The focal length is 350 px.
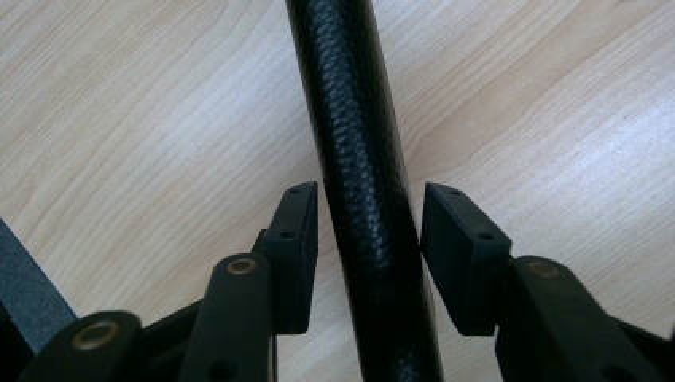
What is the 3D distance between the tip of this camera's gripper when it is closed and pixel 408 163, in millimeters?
67

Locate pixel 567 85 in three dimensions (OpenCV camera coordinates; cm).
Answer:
(10.7, -5.0, 16.0)

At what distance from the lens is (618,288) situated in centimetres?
16.2

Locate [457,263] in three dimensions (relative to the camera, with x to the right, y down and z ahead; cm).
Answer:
(2.8, 1.7, 7.9)

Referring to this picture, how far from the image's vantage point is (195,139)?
0.610ft

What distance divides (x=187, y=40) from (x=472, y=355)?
0.726 feet

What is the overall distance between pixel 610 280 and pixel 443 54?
0.134m

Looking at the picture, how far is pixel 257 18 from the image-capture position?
0.177m

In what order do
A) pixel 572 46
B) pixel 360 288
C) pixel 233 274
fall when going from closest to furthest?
pixel 233 274 → pixel 360 288 → pixel 572 46

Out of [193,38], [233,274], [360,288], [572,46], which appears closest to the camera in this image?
[233,274]

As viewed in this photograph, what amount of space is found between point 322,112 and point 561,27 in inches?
5.39

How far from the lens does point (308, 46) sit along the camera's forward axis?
0.311 ft

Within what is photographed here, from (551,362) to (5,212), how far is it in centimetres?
27.8

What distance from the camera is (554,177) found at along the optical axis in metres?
0.163

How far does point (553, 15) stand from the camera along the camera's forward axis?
15.9 centimetres

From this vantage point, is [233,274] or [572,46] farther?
[572,46]

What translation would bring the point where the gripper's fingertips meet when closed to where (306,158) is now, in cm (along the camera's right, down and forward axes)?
(-2.6, -2.4, 6.5)

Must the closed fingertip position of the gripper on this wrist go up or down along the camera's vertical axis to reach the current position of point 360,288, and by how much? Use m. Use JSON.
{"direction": "down", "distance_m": 0.019}

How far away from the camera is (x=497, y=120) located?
16.5 cm

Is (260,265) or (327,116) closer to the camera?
(260,265)

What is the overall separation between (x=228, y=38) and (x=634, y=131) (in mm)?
202

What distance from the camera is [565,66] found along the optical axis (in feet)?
0.524

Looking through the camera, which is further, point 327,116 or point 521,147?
point 521,147

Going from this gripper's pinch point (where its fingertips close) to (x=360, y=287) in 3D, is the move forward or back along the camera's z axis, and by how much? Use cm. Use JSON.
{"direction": "back", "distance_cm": 2.1}

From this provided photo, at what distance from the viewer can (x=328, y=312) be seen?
0.183 meters

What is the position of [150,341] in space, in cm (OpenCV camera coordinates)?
(-3.4, 2.7, 6.2)
